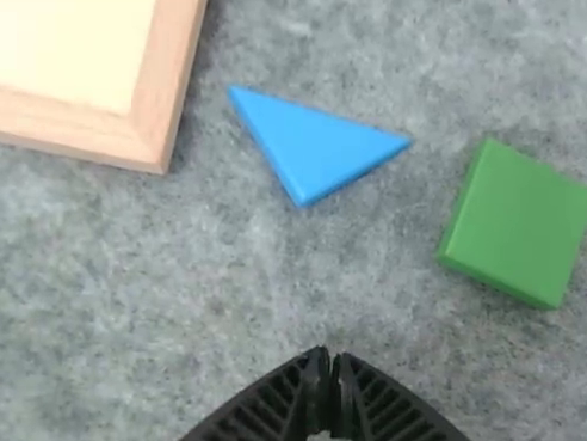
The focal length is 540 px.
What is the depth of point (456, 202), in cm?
15.2
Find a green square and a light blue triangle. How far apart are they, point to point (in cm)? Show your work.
Green square: at (518, 221), depth ≈ 14.4 cm
Light blue triangle: at (315, 149), depth ≈ 13.7 cm
Gap across the image ≈ 5.6 cm
Depth gap = 14.4 − 13.7 = 0.7 cm
Total distance = √(gap across the image² + depth gap²) = √(5.6² + 0.7²) = 5.6 cm
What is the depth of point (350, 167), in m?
0.139
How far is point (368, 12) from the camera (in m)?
0.153
